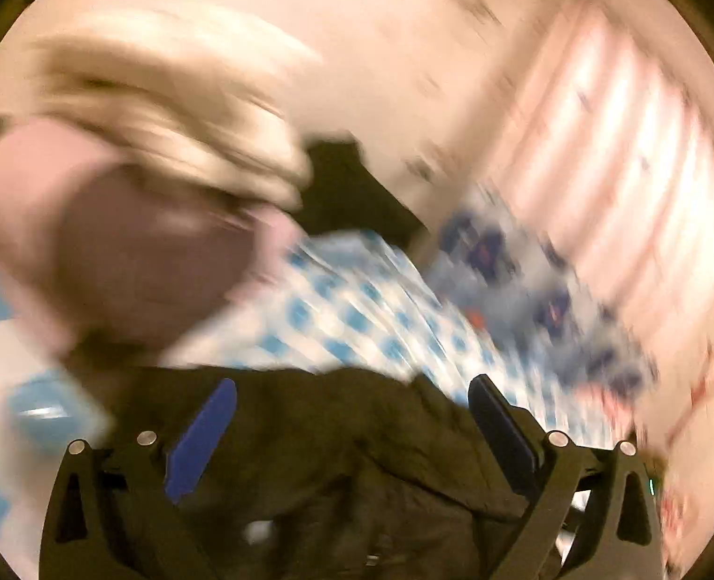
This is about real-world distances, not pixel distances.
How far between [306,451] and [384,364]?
0.350m

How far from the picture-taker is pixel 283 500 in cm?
21.2

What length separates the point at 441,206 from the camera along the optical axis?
3.719 ft

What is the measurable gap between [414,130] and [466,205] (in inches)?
17.12

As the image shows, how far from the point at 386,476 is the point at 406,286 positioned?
0.594 m

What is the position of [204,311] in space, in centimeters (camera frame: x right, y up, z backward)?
(-14.4, -1.9, -24.8)

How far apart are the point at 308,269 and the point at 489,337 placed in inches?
34.43

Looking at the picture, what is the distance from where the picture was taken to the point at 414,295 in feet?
2.783

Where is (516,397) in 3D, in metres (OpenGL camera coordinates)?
(0.508, -0.335, -0.771)

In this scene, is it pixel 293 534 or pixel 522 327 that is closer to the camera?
pixel 293 534

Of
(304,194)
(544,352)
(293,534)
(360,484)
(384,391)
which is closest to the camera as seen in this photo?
(293,534)

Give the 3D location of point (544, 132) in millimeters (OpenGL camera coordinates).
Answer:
(751, 633, -848)

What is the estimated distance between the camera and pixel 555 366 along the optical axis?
1086 millimetres

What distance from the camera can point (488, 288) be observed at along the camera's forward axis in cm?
110.7

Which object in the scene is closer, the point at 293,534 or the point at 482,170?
the point at 293,534

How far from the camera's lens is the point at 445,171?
3.767 feet

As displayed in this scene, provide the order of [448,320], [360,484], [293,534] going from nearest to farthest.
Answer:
[293,534] → [360,484] → [448,320]

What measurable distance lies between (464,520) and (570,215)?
1154 millimetres

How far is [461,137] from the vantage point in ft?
3.609

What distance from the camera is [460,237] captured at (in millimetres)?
1038

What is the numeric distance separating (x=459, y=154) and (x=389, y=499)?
126.4cm

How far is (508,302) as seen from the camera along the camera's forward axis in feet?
3.603

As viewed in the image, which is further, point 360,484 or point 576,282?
point 576,282
